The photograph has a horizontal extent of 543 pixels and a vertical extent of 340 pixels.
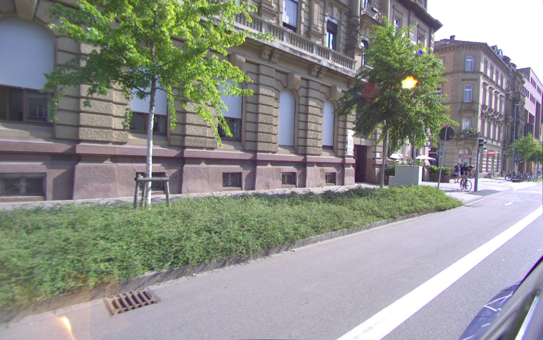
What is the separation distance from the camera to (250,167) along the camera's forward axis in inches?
493

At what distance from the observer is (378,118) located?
37.0ft

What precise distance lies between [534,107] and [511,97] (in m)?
22.2

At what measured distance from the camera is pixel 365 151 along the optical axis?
1966 cm

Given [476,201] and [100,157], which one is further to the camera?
[476,201]

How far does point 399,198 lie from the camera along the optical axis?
31.0 feet

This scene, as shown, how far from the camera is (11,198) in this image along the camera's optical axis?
751 centimetres

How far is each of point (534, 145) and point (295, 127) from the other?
4077 centimetres

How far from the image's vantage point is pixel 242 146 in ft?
40.9

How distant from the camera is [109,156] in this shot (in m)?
8.98

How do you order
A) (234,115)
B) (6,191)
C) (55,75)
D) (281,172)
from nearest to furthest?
(55,75) → (6,191) → (234,115) → (281,172)

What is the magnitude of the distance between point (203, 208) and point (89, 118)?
5.38 metres

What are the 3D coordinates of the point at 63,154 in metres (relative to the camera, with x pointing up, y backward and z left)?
(0.36, -8.32, 6.06)

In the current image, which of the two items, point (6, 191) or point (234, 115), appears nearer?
point (6, 191)

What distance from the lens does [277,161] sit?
13.7 m

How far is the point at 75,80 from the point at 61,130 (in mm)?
3931

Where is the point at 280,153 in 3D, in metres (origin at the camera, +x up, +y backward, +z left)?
(0.60, -13.66, -0.60)

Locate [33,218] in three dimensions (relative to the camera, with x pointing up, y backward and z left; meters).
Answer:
(-0.75, -4.22, 3.52)

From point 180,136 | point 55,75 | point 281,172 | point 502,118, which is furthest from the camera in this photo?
point 502,118

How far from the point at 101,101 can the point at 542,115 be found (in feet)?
304

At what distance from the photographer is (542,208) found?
10413 millimetres

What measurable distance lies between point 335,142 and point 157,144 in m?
10.5

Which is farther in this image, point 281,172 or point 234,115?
point 281,172
